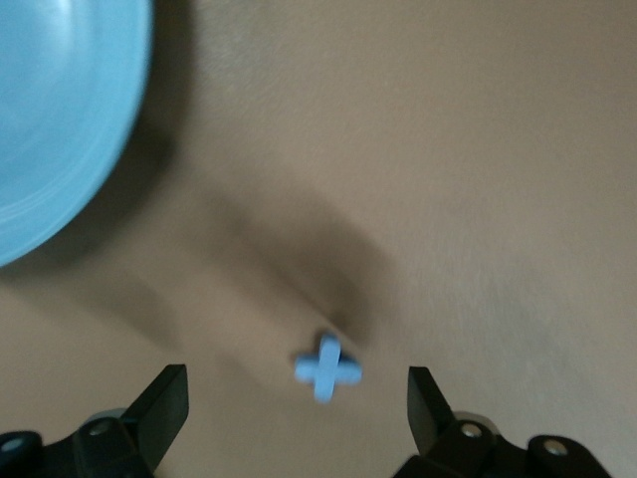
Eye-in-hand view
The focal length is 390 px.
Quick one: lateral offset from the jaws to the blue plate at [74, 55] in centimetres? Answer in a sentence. My estimate is 8.1 centimetres to the left.
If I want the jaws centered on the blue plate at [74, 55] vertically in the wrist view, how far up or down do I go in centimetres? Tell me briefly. Target offset 13.3 centimetres up.
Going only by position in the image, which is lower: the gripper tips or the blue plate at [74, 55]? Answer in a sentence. The gripper tips are lower in the image.
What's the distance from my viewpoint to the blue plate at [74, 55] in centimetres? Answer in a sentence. The camera is 14.1 centimetres from the blue plate at [74, 55].
